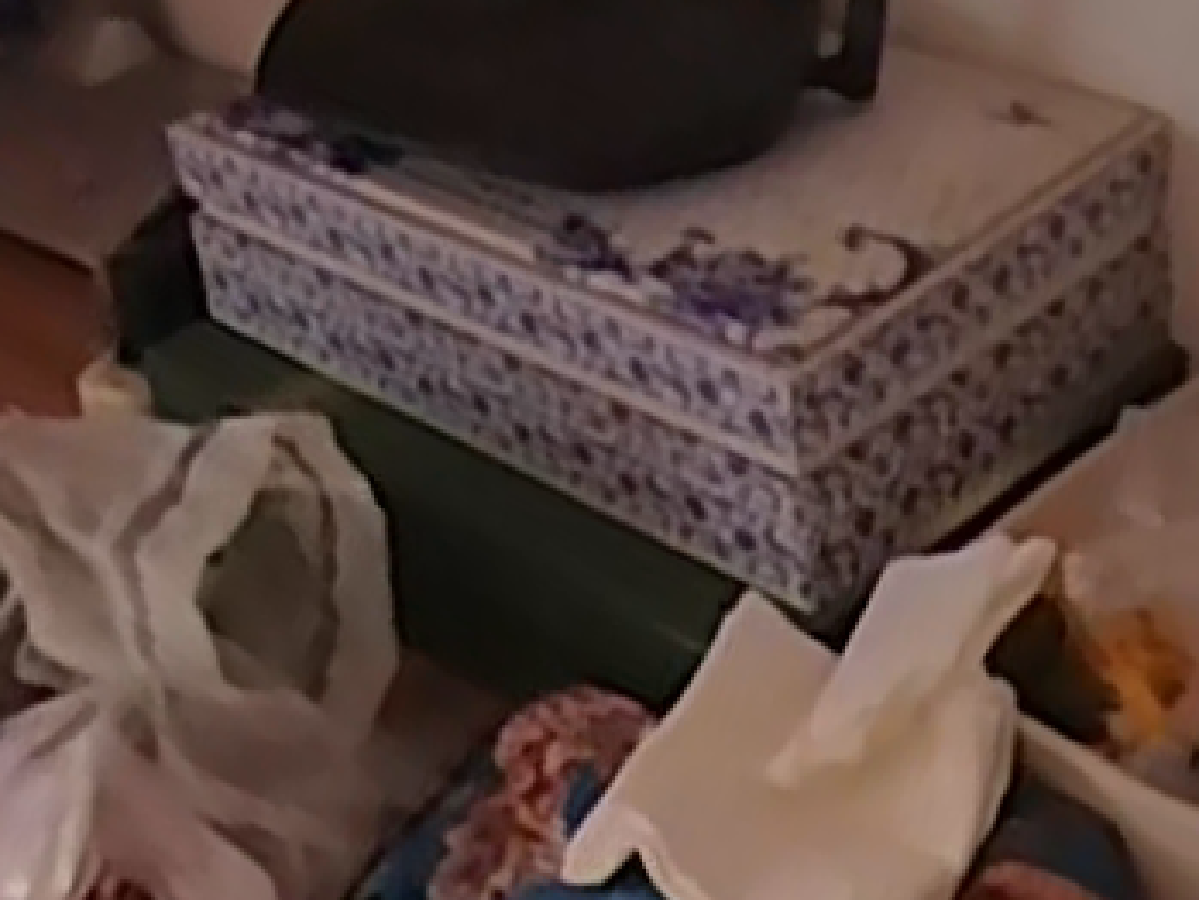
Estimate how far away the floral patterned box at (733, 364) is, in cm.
89.9
